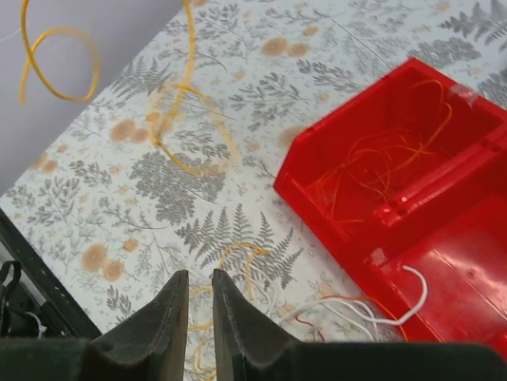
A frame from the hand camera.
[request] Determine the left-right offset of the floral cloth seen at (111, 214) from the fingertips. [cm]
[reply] It comes to 12.9 cm left.
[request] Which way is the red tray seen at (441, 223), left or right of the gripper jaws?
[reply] Right, as far as I can tell.
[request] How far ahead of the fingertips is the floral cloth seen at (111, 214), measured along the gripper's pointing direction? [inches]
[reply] About 10.8 in along the axis.
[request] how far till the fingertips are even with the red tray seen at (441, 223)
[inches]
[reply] Approximately 5.8 in.
